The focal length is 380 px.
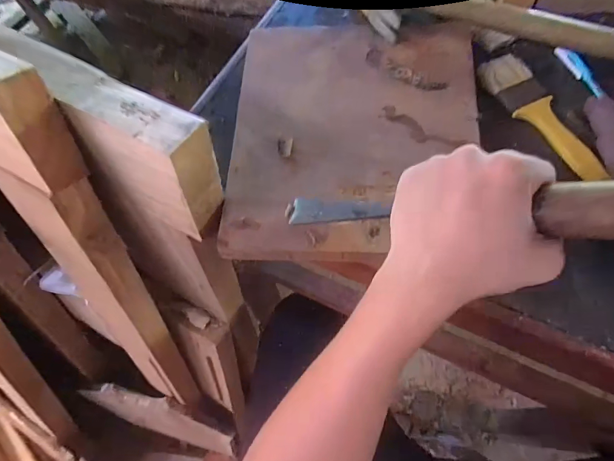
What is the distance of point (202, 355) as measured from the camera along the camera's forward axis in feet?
1.899

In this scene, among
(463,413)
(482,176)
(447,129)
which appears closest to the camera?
(482,176)

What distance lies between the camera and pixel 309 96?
0.363m

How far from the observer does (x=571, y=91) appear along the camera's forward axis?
0.367 metres

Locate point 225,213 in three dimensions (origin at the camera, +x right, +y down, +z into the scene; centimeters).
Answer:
(-6.7, -1.4, 31.7)

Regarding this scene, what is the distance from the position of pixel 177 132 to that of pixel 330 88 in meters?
0.173

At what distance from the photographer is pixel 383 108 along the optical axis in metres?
0.356

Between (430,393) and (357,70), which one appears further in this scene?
(430,393)

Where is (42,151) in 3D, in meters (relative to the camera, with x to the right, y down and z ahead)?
(-0.187, -0.056, 0.277)

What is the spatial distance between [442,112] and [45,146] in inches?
12.79

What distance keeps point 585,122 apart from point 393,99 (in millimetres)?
183

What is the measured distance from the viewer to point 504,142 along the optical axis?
1.196ft

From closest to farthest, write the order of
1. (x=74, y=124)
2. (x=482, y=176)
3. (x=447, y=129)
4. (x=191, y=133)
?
(x=482, y=176) → (x=191, y=133) → (x=74, y=124) → (x=447, y=129)

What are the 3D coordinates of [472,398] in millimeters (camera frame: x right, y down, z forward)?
(388, 393, 875)

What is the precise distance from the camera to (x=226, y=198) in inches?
12.72

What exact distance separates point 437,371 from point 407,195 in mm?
819

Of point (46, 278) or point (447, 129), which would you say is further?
point (46, 278)

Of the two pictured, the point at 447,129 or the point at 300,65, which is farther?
the point at 300,65

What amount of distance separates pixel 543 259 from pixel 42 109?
33.2cm

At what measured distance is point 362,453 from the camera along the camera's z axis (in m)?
0.241

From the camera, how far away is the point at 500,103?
0.371m

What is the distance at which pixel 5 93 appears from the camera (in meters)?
0.241

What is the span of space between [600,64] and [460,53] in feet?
0.479
